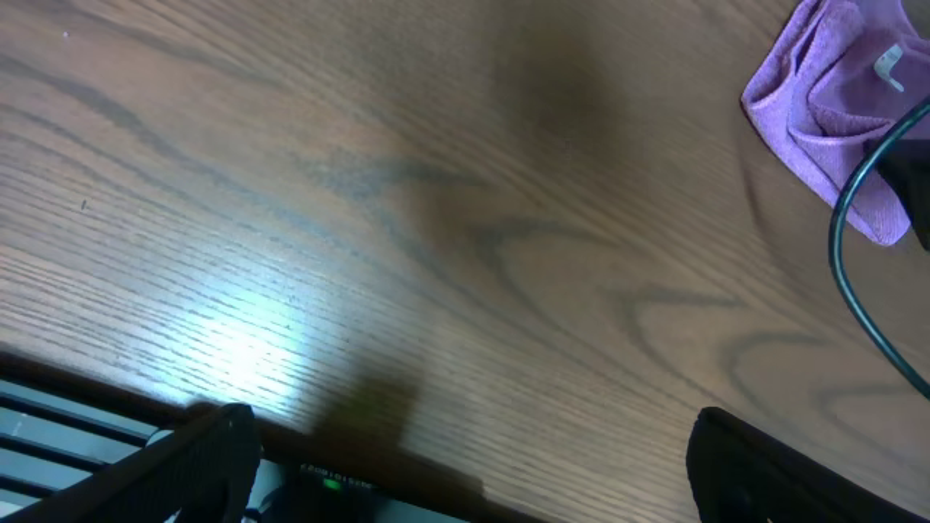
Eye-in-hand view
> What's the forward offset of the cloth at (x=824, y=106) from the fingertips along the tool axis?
28.7 cm
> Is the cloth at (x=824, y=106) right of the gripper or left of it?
Right
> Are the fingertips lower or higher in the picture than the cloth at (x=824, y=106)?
Lower
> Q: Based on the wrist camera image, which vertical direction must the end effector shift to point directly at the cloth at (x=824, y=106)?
Up
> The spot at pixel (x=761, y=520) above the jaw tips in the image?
No
